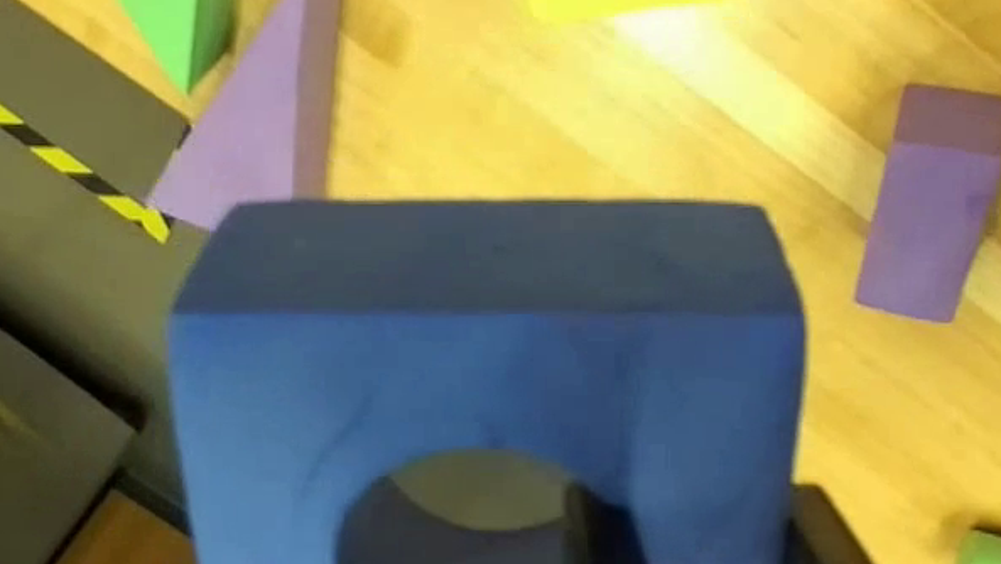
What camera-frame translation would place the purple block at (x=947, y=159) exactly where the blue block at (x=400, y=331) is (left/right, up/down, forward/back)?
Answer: left 16.6 cm, then down 8.1 cm, then back 27.1 cm
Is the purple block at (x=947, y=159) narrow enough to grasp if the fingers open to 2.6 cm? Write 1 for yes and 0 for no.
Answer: 0
